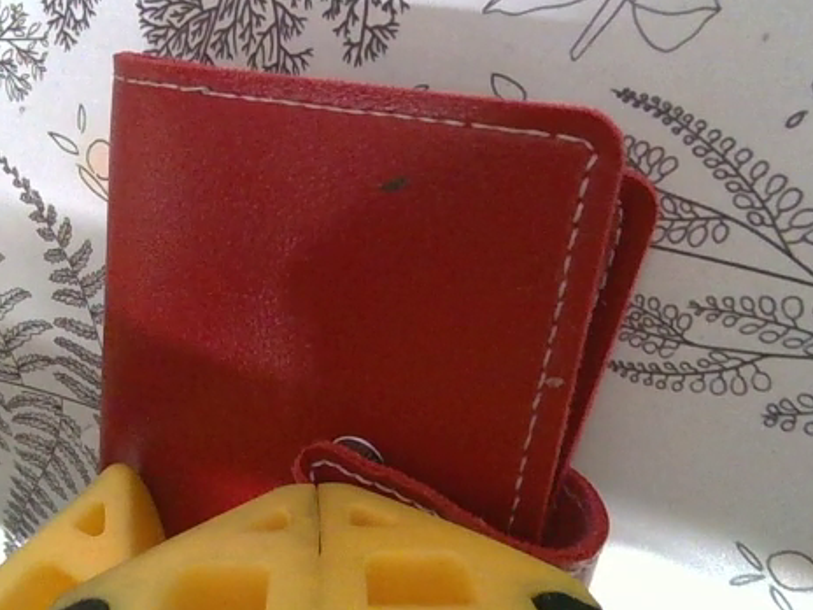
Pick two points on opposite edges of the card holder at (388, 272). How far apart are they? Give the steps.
Actual size ≈ 7.5 cm
Opposite edges: (107, 289), (615, 332)
Size in the image = √((615 - 107)² + (332 - 289)²) = 510 px
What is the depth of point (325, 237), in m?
0.088
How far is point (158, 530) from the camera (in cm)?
11.3
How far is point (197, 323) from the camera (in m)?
0.102
